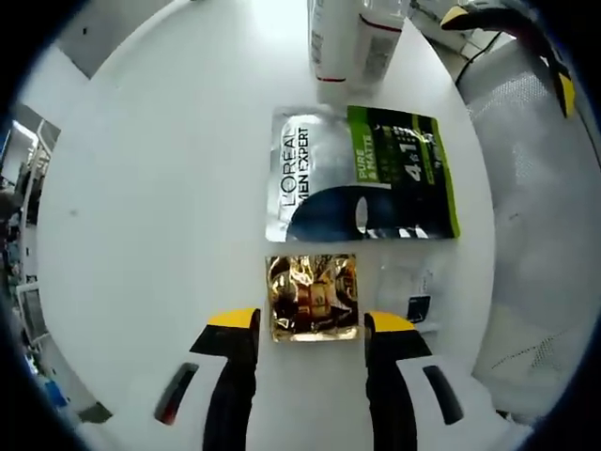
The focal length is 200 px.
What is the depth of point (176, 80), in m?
0.171
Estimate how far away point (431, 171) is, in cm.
14.2
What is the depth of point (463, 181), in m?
0.143
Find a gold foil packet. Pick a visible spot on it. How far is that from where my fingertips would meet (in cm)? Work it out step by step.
Where the fingertips would meet: at (301, 302), depth ≈ 12.4 cm
Gold foil packet: at (312, 288), depth ≈ 13.3 cm
Forward = object depth - fingertip depth = 13.3 - 12.4 = 0.9 cm
Right of the fingertips ≈ 0.8 cm
Down from the fingertips ≈ -0.6 cm
Straight-line distance = sqrt(forward^2 + right^2 + down^2) = sqrt(0.9^2 + 0.8^2 + (-0.6)^2) = 1.3 cm
